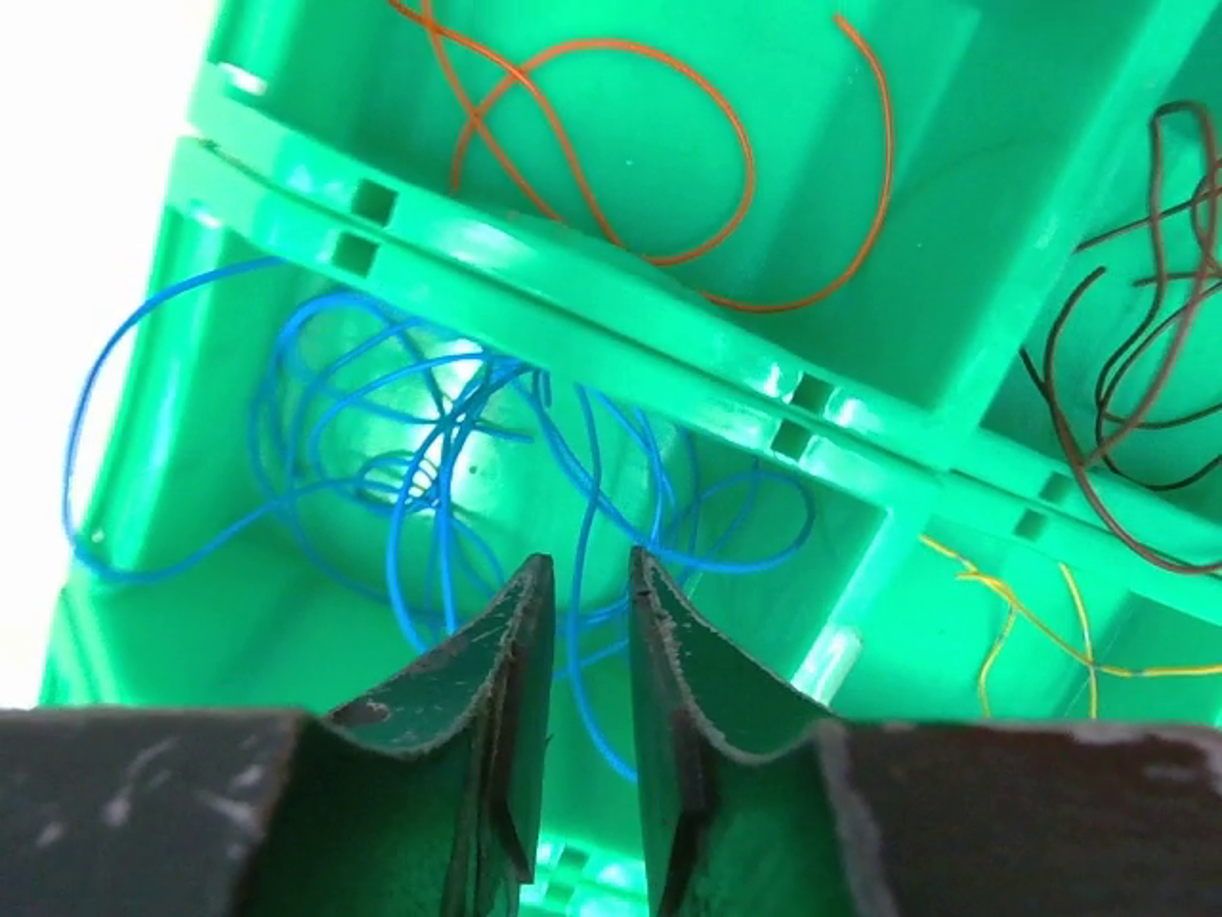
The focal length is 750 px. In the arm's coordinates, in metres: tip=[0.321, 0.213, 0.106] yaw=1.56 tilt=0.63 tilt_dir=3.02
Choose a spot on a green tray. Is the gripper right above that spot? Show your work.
Green tray: pixel (1016, 94)
Spot straight below the gripper: (574, 468)
Offset right in the picture ≈ 0.095 m
Offset up in the picture ≈ 0.096 m
Picture right, in the arm's axes = (cos(yaw), sin(yaw)) = (cos(1.56), sin(1.56)) = (0.011, 1.000)
Picture up, in the arm's axes = (-sin(yaw), cos(yaw)) = (-1.000, 0.011)
Move = offset right * picture right + offset up * picture up = 0.095 * (0.011, 1.000) + 0.096 * (-1.000, 0.011) = (-0.095, 0.096) m
New position = tip + move = (0.321, 0.213) + (-0.095, 0.096) = (0.226, 0.309) m
Distance to move = sqrt((-0.095)^2 + 0.096^2) = 0.135 m
Lined up (within 0.02 m)? 0.135 >= 0.02, so no
